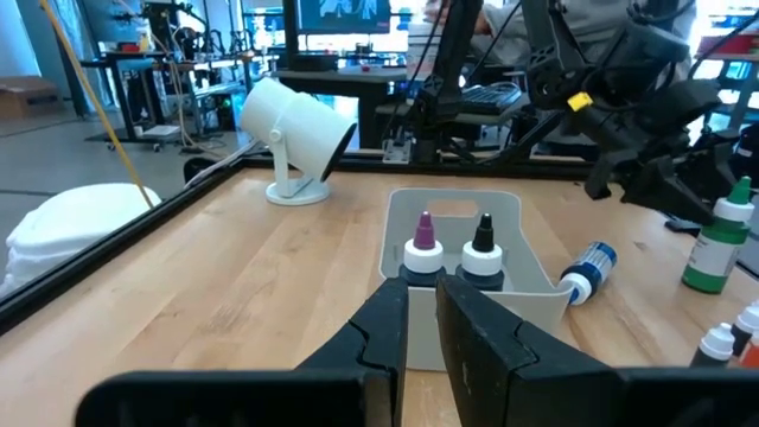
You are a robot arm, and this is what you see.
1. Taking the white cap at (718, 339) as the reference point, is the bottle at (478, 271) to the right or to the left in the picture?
Left.
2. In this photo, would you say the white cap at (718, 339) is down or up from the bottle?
Down.
